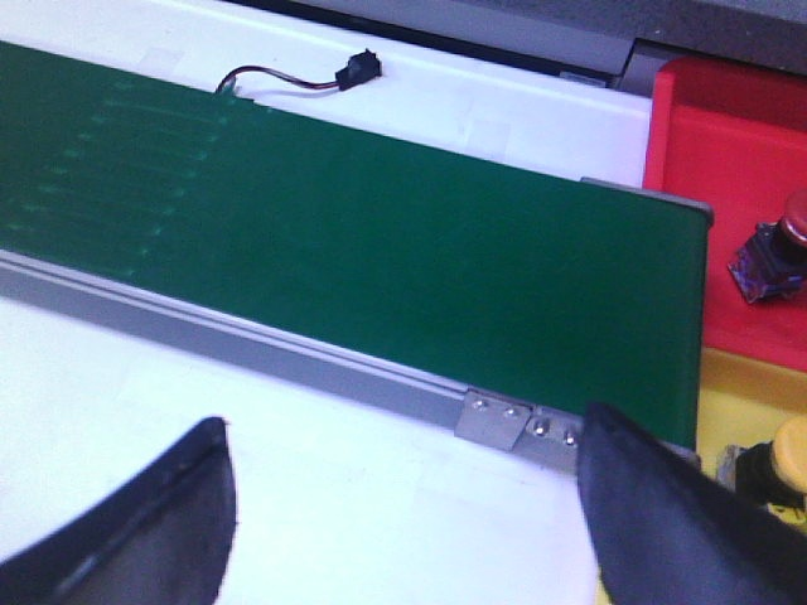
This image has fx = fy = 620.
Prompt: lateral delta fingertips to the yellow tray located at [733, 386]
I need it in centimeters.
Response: 19.5 right

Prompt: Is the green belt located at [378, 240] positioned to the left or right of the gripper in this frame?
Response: left

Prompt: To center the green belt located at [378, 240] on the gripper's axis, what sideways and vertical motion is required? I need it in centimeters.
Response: 1.7 left and 2.6 down

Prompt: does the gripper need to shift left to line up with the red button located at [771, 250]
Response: no

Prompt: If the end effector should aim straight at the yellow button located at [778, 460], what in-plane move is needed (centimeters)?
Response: 17.2 right and 10.6 down

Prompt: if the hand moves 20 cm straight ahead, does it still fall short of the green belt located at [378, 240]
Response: yes

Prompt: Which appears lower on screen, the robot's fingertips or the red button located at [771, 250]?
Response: the robot's fingertips

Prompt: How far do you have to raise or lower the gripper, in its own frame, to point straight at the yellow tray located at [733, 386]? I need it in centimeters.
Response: 11.6 down

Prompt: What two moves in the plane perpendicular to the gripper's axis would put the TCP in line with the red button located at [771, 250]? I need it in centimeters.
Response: 22.4 right and 4.3 down

